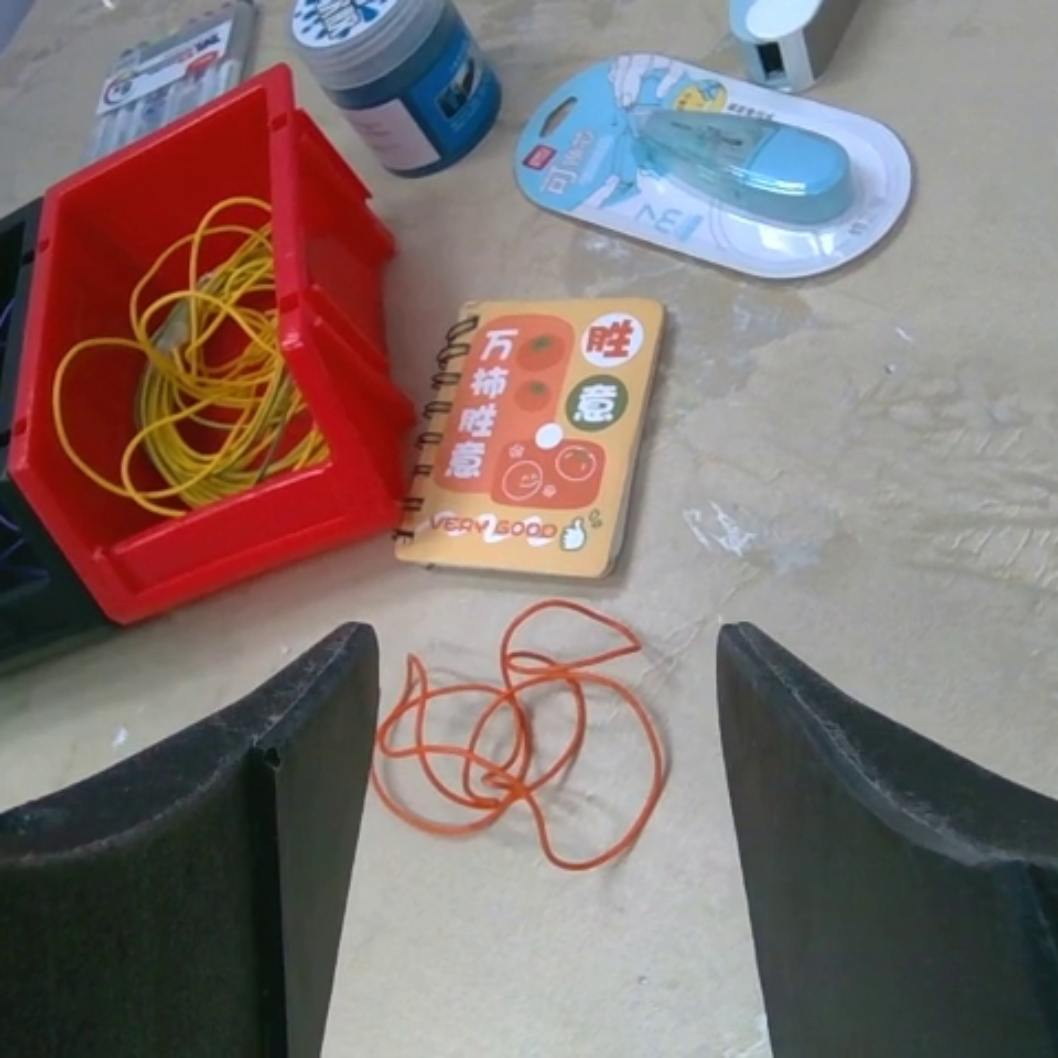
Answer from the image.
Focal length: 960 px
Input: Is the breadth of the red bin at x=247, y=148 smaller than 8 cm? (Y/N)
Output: N
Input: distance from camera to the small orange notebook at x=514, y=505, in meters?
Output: 0.320 m
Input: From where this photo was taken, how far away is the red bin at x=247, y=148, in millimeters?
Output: 378 mm
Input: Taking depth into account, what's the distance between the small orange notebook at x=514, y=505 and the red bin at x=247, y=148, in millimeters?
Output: 189 mm
